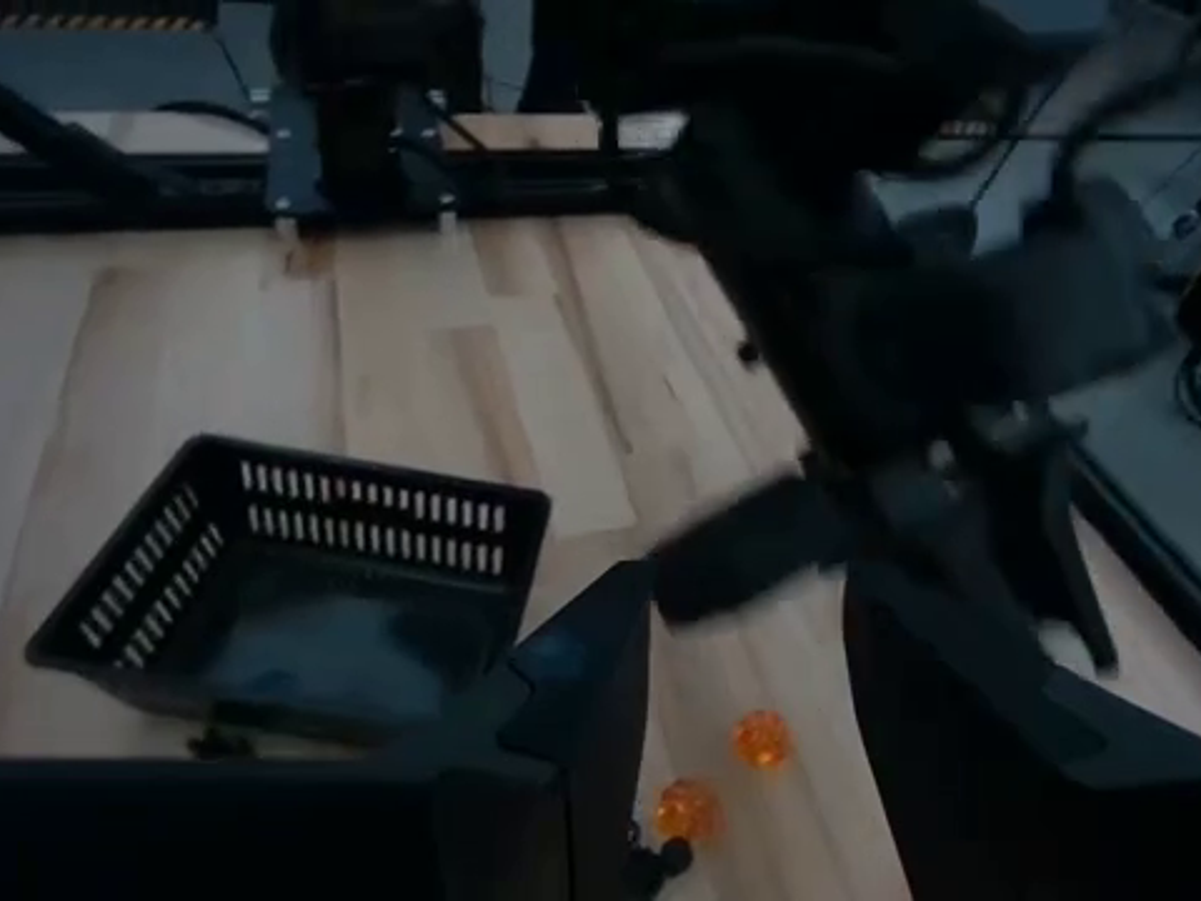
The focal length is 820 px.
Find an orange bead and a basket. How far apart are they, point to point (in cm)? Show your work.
Orange bead: at (689, 817), depth ≈ 30.1 cm
Basket: at (298, 596), depth ≈ 35.0 cm
Difference across the image ≈ 18.2 cm
Depth difference = 35.0 − 30.1 = 4.9 cm
Distance = √(difference across the image² + depth difference²) = √(18.2² + 4.9²) = 18.8 cm
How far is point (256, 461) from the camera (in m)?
0.341
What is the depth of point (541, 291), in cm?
54.5
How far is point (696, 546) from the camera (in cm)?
21.6
